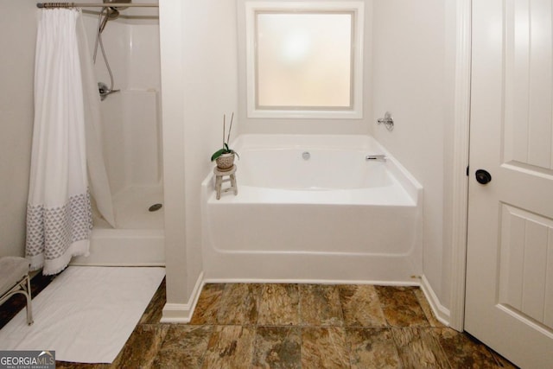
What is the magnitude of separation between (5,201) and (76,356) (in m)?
1.04

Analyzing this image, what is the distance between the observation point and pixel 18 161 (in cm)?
241

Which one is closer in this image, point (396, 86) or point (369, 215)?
point (369, 215)

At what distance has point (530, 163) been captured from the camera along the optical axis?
1.57 metres

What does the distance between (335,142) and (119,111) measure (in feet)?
6.51

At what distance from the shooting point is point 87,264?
2717 millimetres

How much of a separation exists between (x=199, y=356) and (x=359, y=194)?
1.30m

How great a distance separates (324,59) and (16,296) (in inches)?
120

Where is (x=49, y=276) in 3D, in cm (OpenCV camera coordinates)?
(-137, 55, 256)

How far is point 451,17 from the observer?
1894 mm

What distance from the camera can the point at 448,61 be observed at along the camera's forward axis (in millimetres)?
1919

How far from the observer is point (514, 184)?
5.41 ft

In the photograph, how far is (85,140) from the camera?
8.87 feet

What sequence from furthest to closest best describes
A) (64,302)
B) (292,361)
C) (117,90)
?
(117,90), (64,302), (292,361)

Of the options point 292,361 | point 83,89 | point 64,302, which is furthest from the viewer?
point 83,89

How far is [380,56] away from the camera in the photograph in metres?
3.57

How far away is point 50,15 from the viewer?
2.43 m

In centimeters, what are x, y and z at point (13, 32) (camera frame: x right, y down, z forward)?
(-142, -82, 229)

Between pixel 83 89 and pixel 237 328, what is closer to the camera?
pixel 237 328

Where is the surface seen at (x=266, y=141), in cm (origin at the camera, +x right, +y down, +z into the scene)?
(-10, -42, 407)

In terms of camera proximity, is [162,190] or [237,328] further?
[162,190]

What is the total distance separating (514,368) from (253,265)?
1384 millimetres

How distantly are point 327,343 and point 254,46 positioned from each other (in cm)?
288
